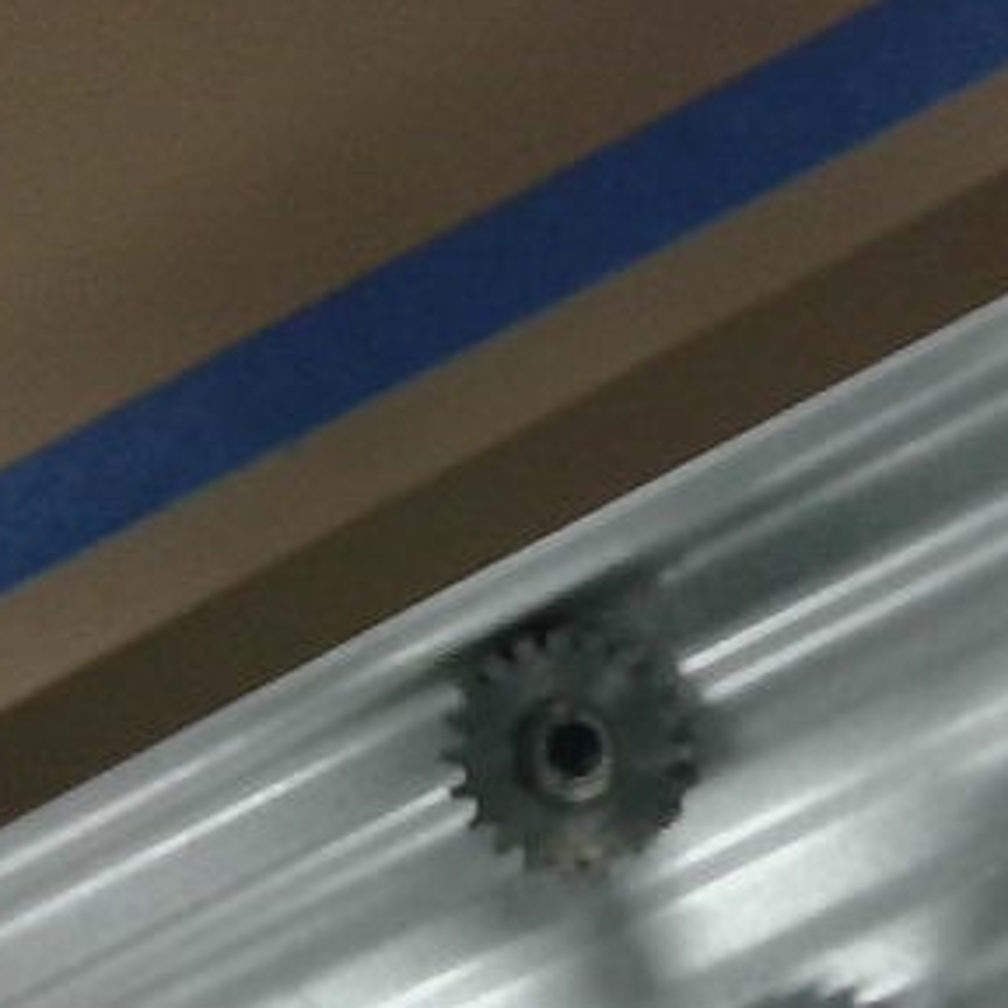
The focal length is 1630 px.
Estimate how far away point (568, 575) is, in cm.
14.5
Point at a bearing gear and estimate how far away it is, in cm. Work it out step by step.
Pixel: (572, 740)
Opposite edges: (549, 630), (589, 869)
Size in pixels = √((589 − 549)² + (869 − 630)²) = 242 px
Real size ≈ 2.2 cm
Distance from the camera = focal length × real size / size in pixels = 1630 × 2.2 / 242 = 14.8 cm
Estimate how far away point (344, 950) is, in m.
0.16
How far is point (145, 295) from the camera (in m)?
0.15
